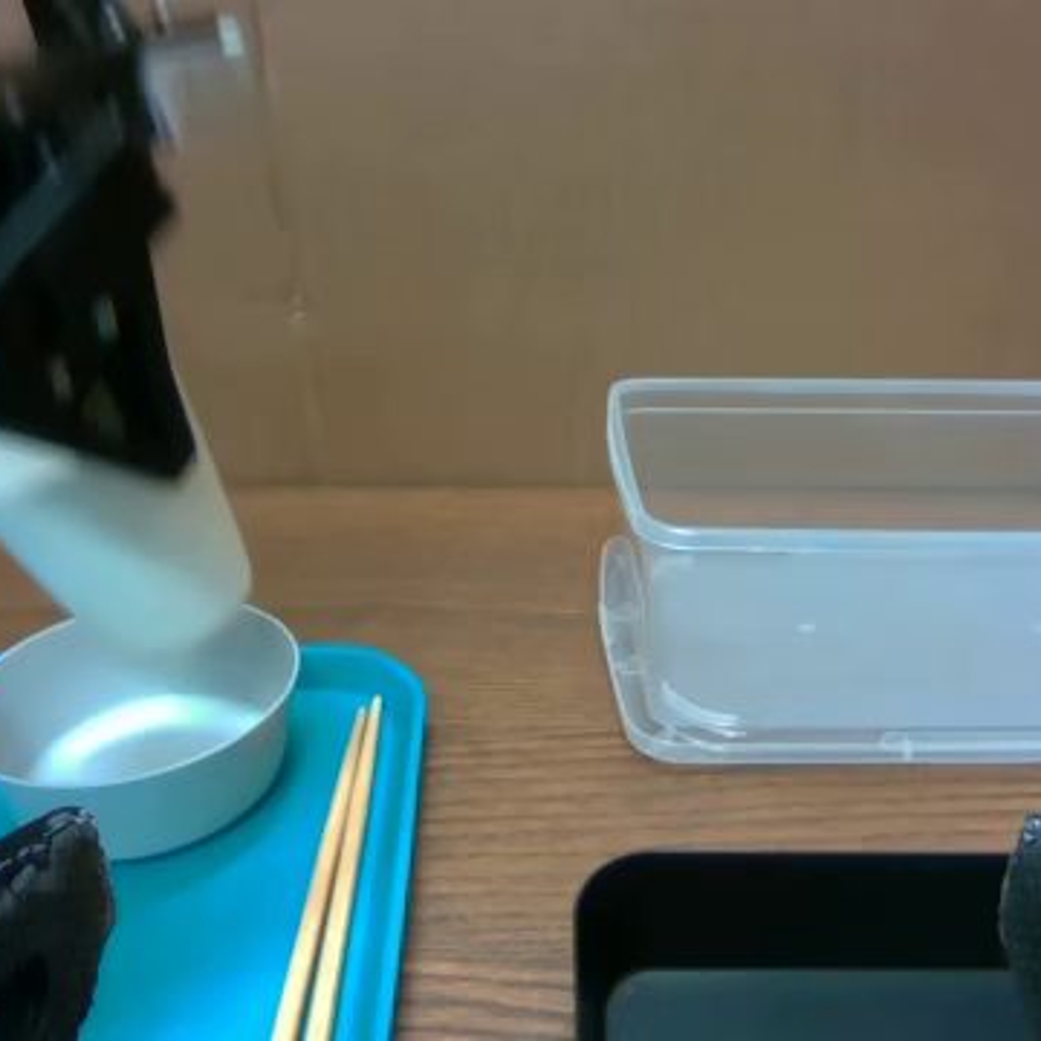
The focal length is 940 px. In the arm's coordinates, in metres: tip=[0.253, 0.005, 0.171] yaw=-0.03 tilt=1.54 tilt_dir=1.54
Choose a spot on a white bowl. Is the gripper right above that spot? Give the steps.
White bowl: at (114, 733)
Going straight down, the gripper lands: below the image
Error right in the image ≈ -0.184 m
Error up in the image ≈ 0.238 m
Image right, in the arm's axes = (cos(yaw), sin(yaw)) = (cos(-0.03), sin(-0.03)) = (1.000, -0.030)
Image up, in the arm's axes = (-sin(yaw), cos(yaw)) = (0.030, 1.000)
Move = error right · image right + error up · image up = -0.184 · (1.000, -0.030) + 0.238 · (0.030, 1.000) = (-0.177, 0.244) m
Goal = tip + move = (0.253, 0.005) + (-0.177, 0.244) = (0.076, 0.249) m
Length of the move = √((-0.177)² + 0.244²) = 0.301 m
Lined up (within 0.02 m)? 0.301 ≥ 0.02, so no
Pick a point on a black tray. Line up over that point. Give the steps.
Black tray: at (738, 944)
Going straight down, the gripper lands: below the image
Error right in the image ≈ 0.057 m
Error up in the image ≈ 0.131 m
Image right, in the arm's axes = (cos(yaw), sin(yaw)) = (cos(-0.03), sin(-0.03)) = (1.000, -0.030)
Image up, in the arm's axes = (-sin(yaw), cos(yaw)) = (0.030, 1.000)
Move = error right · image right + error up · image up = 0.057 · (1.000, -0.030) + 0.131 · (0.030, 1.000) = (0.061, 0.129) m
Goal = tip + move = (0.253, 0.005) + (0.061, 0.129) = (0.314, 0.134) m
Length of the move = √(0.061² + 0.129²) = 0.143 m
Lined up to begin with (within 0.02 m)? 0.143 ≥ 0.02, so no
